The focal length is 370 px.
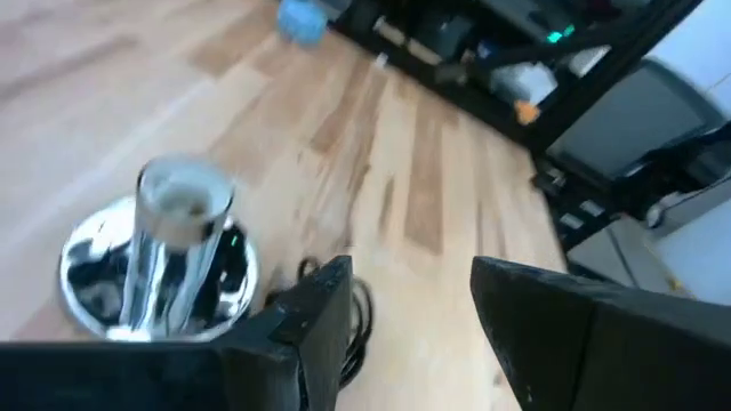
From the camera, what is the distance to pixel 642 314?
0.168 ft

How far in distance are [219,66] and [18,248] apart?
253mm

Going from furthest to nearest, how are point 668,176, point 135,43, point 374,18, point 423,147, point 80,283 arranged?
point 668,176
point 374,18
point 423,147
point 135,43
point 80,283

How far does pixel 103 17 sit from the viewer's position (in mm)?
332

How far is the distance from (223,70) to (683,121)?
41.93 inches

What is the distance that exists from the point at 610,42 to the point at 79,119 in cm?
66.2

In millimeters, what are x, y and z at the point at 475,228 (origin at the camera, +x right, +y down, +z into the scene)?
(122, 23, 422)

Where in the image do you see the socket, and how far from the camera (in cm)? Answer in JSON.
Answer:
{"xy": [160, 263], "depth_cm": 16.8}

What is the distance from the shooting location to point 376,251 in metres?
0.32

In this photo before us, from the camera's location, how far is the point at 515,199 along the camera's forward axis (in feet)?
1.74

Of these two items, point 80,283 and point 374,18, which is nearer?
point 80,283

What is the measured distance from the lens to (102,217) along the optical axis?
21.4 cm

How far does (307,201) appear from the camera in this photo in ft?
1.03

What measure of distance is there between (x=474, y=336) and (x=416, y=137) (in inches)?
10.93

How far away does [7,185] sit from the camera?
20.0 cm

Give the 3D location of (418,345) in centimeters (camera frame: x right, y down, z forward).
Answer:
(3.7, 10.1, 27.3)

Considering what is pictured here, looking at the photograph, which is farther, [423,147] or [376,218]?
[423,147]

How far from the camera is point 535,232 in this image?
1.622 feet
